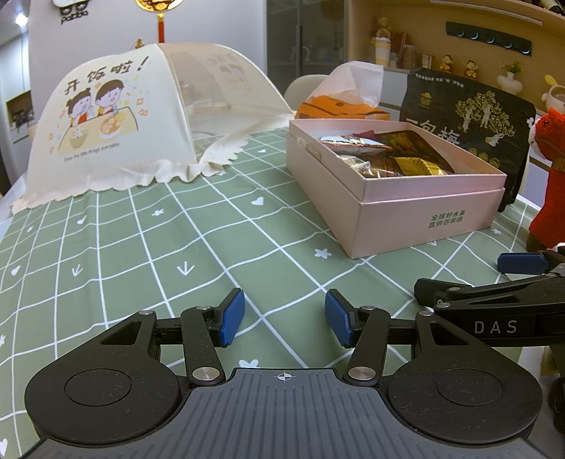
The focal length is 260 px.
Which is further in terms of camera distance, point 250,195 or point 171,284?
point 250,195

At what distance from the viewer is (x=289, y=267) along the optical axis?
0.194 metres

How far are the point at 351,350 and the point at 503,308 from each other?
86mm

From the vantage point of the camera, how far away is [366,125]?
1.126 ft

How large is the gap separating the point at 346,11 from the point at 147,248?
156.5 cm

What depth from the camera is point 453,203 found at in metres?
0.196

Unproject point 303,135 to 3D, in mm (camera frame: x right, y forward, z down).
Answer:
(21, 266, -103)

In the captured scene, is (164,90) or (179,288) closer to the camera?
(179,288)

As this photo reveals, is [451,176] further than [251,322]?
Yes

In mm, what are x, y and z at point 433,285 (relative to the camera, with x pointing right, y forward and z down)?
(96, 148, 33)

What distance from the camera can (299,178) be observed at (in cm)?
30.6

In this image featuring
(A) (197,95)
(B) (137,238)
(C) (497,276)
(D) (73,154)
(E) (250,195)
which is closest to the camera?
(C) (497,276)

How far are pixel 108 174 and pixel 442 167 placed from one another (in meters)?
0.440

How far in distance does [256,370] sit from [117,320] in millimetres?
137

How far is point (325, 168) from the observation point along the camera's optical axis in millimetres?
225

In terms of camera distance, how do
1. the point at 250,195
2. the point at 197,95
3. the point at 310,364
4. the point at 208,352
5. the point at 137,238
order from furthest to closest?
the point at 197,95, the point at 250,195, the point at 137,238, the point at 310,364, the point at 208,352

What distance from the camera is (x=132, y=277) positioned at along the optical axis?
0.599ft

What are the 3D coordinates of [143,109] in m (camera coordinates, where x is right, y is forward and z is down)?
(-0.210, 0.327, -0.185)

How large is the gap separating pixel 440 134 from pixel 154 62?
46.8 centimetres

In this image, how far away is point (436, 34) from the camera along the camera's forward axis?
0.920 meters

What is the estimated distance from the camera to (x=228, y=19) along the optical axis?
1.447m

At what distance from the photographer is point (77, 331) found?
13.4 centimetres

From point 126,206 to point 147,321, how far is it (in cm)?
24.4
